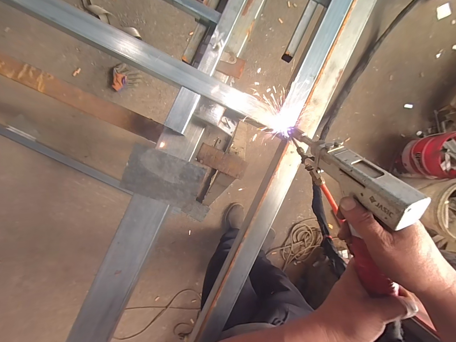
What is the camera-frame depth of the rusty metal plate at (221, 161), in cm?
51.6
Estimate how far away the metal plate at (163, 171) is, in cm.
42.5
